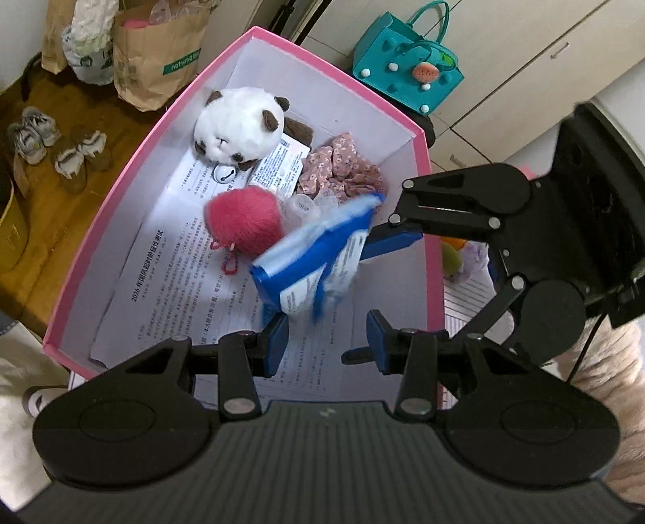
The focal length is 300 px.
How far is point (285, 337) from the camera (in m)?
0.137
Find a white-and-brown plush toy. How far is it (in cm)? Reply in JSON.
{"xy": [240, 124], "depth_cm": 20.6}
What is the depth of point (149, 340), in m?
0.167
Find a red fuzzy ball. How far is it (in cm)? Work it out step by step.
Location: (240, 217)
Endpoints: (208, 230), (279, 215)
Size in the image = sqrt((279 - 208)^2 + (230 - 215)^2) = 73 px
True size ≈ 5.6 cm
Depth = focal length * true size / size in the image = 300 * 5.6 / 73 = 23.0 cm
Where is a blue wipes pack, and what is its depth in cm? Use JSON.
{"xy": [310, 268], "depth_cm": 15.4}
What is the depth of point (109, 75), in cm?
65.4
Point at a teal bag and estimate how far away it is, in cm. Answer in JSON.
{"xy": [413, 69], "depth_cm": 70.1}
